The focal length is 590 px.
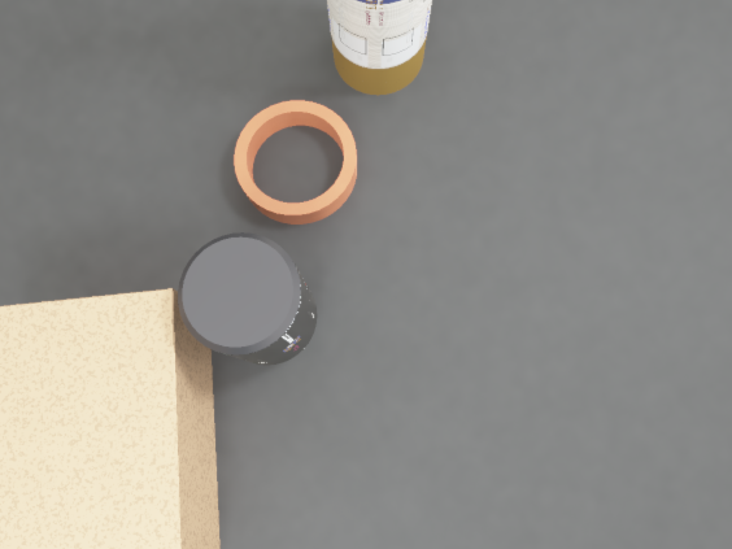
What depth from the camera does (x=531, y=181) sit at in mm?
474

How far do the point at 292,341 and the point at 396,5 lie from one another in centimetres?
22.9

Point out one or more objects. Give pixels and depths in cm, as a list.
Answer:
- box (91, 444): 35.2 cm
- can (247, 300): 34.5 cm

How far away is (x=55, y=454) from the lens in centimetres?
35.1

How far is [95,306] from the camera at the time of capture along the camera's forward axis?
14.55 inches

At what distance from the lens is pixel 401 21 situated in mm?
401

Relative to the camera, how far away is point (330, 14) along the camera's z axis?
16.80 inches

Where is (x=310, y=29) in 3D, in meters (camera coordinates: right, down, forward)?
(-0.048, -0.211, 0.506)

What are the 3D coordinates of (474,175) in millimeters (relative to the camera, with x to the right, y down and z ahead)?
(87, -79, 476)

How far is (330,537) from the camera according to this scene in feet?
1.380

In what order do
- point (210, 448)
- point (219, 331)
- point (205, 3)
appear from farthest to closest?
point (205, 3) → point (210, 448) → point (219, 331)

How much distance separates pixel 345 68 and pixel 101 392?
30.0 centimetres

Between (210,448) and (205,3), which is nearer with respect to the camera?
(210,448)

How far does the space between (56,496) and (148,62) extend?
0.349m

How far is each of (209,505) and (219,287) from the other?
16.3cm

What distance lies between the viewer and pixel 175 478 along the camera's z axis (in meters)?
0.348

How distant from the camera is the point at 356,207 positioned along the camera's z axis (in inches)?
18.58
